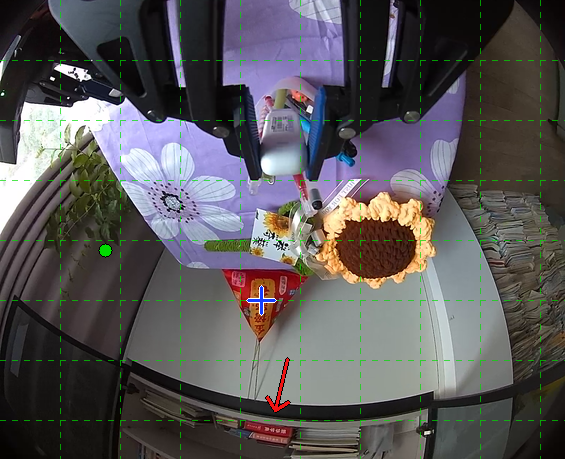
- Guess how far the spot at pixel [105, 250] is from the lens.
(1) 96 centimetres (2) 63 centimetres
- (2)
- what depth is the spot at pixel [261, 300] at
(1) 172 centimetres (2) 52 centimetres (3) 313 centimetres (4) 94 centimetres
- (2)
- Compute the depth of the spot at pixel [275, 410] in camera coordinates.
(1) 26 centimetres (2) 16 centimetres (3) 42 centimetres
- (3)
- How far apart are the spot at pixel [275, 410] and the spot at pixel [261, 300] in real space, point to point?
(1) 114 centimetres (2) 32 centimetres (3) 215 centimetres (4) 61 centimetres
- (2)
